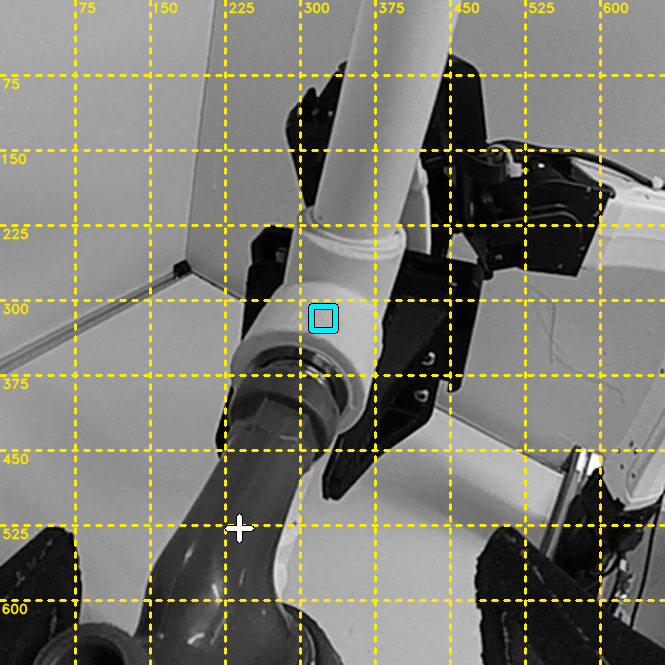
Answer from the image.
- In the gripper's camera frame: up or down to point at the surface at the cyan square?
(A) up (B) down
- A
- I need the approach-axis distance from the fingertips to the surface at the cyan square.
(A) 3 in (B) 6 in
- A
